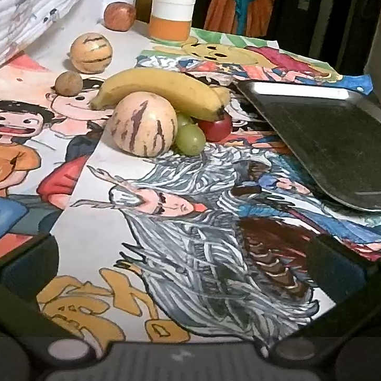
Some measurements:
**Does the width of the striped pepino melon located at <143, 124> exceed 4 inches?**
no

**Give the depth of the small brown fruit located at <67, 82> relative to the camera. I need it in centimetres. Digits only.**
39.6

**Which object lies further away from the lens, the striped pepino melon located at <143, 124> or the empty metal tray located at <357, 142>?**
empty metal tray

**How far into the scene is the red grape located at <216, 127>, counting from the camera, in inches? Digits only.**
13.8

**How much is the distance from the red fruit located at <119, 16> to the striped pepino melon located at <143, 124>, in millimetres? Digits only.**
511

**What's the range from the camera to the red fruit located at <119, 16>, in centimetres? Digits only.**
73.5

